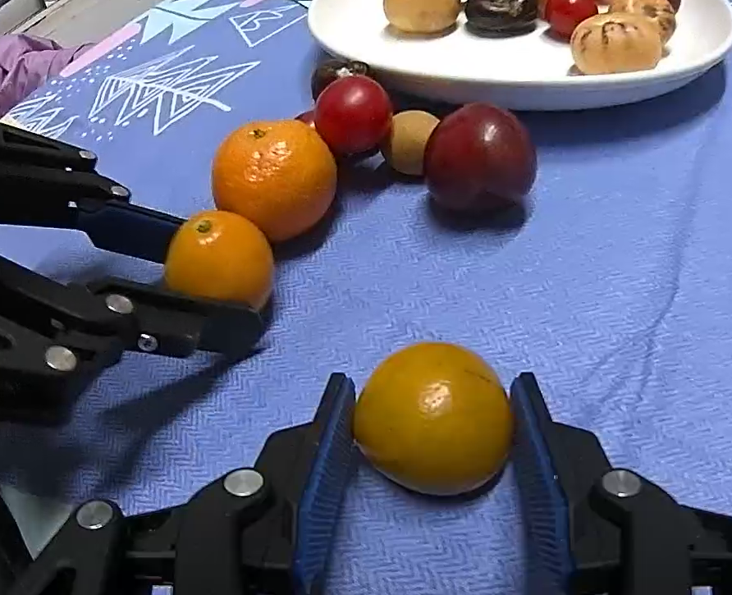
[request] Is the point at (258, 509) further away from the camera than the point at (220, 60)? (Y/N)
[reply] N
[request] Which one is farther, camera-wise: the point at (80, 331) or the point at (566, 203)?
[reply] The point at (566, 203) is deeper.
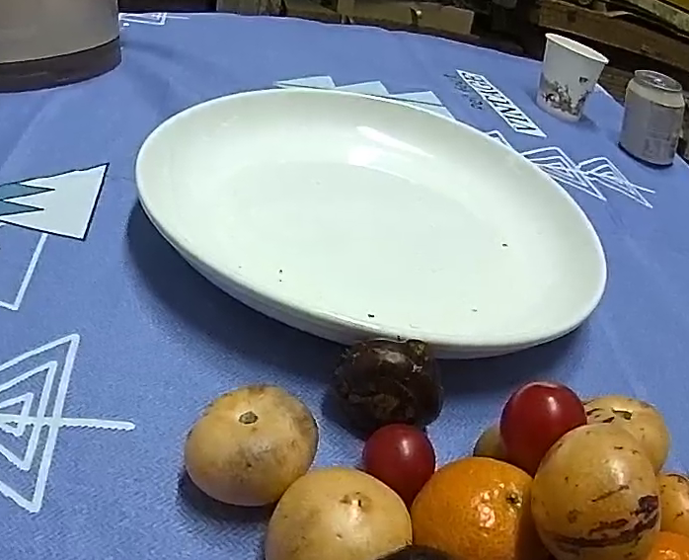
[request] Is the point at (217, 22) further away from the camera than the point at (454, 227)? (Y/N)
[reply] Y
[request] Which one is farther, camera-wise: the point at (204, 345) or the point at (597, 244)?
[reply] The point at (597, 244) is deeper.
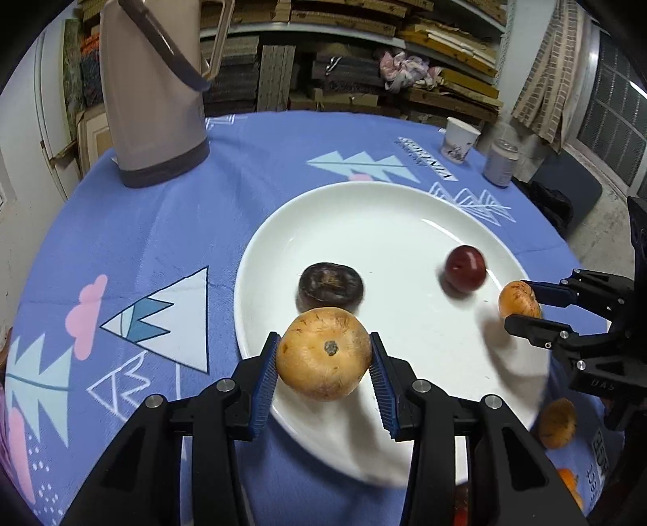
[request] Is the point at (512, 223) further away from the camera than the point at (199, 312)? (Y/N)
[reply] Y
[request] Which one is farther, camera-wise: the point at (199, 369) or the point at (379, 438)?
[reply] The point at (199, 369) is deeper.
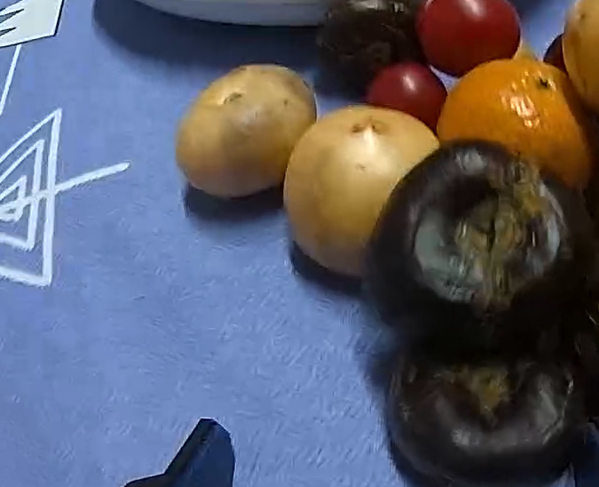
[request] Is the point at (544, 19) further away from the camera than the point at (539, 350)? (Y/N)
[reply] Y
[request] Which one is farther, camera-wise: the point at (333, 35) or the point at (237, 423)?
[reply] The point at (333, 35) is deeper.
